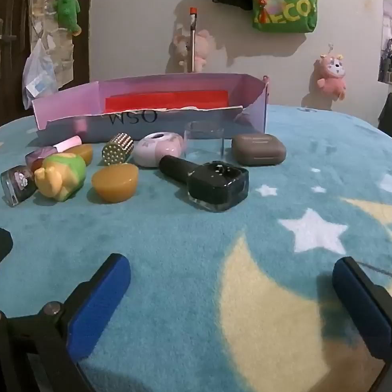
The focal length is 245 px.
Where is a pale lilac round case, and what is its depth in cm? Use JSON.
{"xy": [159, 149], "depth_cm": 20.4}
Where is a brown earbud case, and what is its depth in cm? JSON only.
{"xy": [258, 150], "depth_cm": 21.8}
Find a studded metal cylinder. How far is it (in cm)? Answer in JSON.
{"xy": [118, 147], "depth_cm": 21.0}
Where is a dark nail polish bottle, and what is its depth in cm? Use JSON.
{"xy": [209, 179], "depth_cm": 15.9}
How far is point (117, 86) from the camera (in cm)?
43.5
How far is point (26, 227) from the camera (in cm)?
12.9
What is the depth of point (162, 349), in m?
0.077
